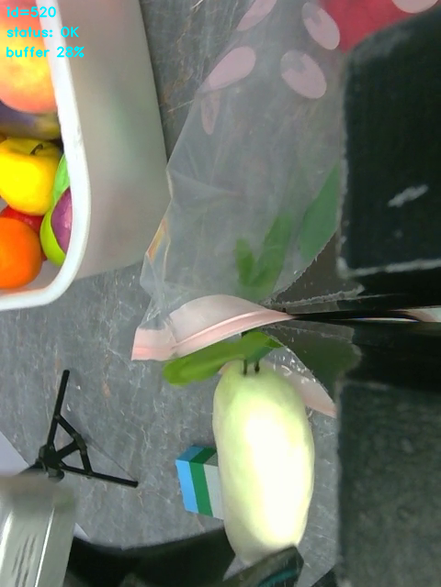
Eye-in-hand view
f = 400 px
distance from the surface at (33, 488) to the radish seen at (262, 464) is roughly 0.112 meters
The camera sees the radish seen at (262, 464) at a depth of 0.199 meters.
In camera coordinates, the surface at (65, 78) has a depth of 0.266 meters.
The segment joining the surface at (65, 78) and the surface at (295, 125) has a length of 0.163 meters.
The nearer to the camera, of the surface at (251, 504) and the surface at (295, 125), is the surface at (251, 504).
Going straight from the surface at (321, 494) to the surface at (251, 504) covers 0.213 meters.
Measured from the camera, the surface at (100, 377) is 0.525 meters away.
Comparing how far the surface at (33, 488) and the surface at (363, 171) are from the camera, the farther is the surface at (33, 488).
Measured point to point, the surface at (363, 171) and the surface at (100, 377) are 0.536 meters apart.
